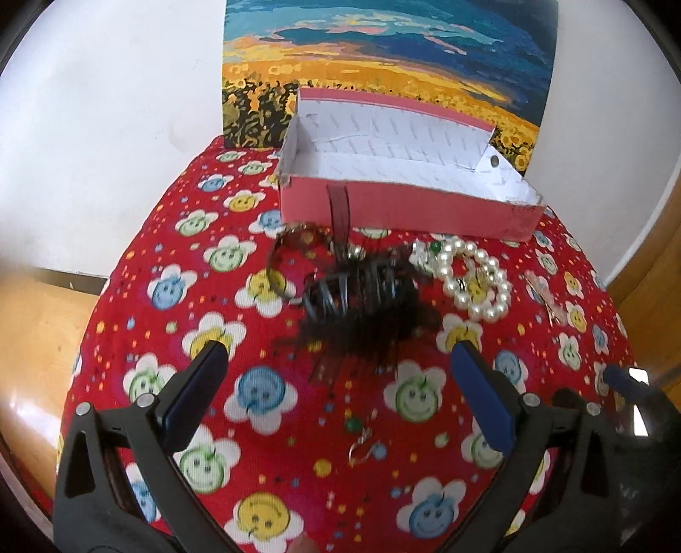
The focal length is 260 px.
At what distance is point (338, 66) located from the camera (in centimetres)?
25.8

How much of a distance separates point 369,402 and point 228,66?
1.304 feet

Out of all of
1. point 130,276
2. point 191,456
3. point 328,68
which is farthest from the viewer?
point 328,68

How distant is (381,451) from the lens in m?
0.111

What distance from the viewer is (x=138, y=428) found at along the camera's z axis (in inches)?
1.87

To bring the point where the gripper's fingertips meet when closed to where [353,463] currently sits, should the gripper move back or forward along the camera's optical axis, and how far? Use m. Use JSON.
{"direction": "back", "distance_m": 0.024}

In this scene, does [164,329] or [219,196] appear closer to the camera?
[164,329]

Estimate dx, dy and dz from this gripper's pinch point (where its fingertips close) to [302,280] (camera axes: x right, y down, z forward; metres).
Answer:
(-0.023, -0.028, 0.052)

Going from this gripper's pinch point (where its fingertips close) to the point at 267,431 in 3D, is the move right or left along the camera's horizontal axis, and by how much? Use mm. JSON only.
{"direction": "left", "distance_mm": 36}

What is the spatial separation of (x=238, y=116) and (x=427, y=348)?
1.171 ft

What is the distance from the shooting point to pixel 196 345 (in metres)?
0.141

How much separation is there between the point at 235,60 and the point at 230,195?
0.202m

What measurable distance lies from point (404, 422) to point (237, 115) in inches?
15.24

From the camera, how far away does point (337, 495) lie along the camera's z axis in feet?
0.310

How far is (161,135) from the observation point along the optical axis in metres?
0.347

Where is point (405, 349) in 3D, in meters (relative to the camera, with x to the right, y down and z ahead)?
(0.043, 0.049, 0.154)

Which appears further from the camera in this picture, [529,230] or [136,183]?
[136,183]

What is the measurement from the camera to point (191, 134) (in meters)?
0.355

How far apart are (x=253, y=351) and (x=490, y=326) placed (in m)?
0.167

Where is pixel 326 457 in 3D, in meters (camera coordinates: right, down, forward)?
(-0.005, 0.094, 0.108)

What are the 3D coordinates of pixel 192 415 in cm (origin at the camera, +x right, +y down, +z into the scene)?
(-5.0, 5.0, 7.0)

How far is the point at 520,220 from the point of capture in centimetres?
21.8

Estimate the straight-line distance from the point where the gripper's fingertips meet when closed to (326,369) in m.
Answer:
0.025

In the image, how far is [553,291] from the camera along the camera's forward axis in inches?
7.90

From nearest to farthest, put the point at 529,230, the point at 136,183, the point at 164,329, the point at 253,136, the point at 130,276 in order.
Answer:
the point at 164,329
the point at 130,276
the point at 529,230
the point at 253,136
the point at 136,183

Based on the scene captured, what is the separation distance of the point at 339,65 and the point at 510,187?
0.274 meters

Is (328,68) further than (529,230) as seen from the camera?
Yes
